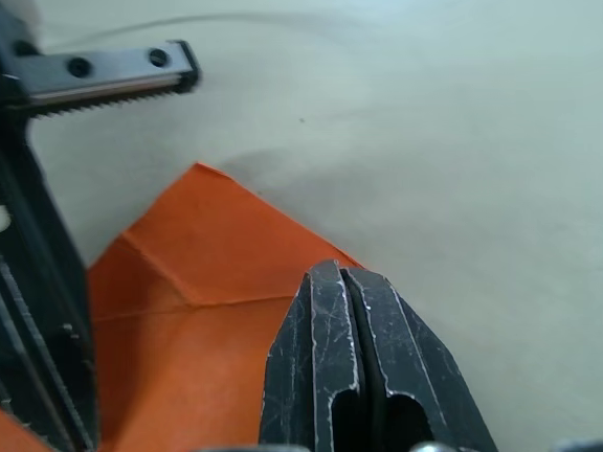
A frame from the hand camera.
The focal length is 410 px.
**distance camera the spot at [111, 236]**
5.5in

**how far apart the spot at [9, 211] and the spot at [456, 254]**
4.6in

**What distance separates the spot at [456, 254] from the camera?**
4.9in

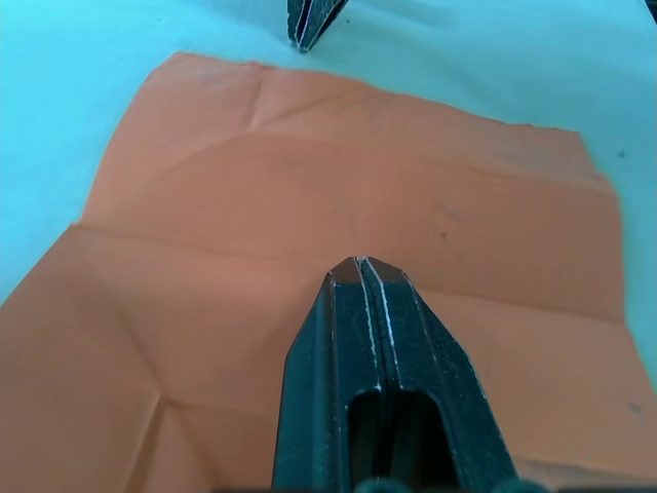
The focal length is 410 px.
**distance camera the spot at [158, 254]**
3.9in

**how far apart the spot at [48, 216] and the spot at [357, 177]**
3.2in

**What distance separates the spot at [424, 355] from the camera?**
2.4in

